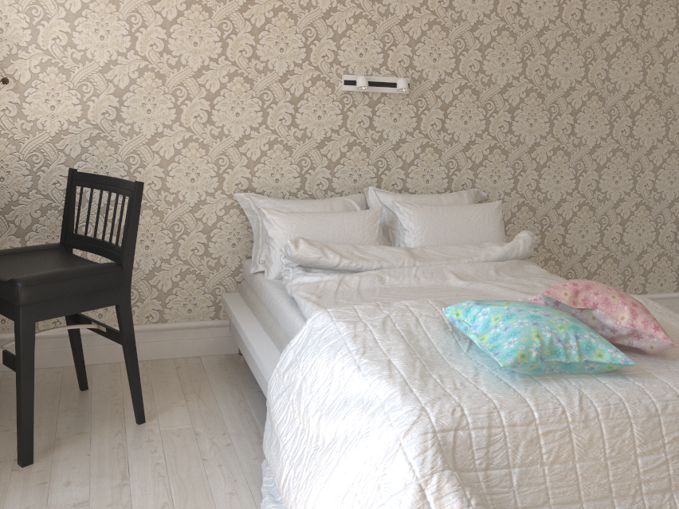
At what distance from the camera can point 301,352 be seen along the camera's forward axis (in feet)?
6.67

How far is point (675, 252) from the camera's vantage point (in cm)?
396

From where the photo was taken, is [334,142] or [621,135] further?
[621,135]

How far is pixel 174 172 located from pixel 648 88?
2.50 metres

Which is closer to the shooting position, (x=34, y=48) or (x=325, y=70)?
(x=34, y=48)

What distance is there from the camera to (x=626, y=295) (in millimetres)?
1985

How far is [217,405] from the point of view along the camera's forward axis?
8.91 feet

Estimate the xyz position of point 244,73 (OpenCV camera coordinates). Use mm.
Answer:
(-411, -778, 2968)

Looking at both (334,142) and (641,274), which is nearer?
(334,142)

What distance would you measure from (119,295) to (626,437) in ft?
5.17

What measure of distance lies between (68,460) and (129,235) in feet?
2.36

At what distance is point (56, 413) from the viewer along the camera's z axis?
102 inches

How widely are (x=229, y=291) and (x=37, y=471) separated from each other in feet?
3.79

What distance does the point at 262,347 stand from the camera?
2522 millimetres

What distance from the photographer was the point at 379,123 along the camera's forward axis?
3.22 m

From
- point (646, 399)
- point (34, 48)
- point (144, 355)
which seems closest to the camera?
point (646, 399)

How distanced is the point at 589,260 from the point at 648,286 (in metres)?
0.44

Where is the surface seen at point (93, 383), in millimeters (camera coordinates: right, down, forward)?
(-969, 504, 2847)

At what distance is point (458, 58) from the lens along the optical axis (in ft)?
10.7

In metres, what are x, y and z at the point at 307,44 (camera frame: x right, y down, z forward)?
(-0.14, -0.93, 3.03)

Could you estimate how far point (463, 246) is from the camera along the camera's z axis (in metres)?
2.98

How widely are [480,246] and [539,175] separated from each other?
80cm

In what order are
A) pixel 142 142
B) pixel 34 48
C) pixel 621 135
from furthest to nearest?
pixel 621 135, pixel 142 142, pixel 34 48
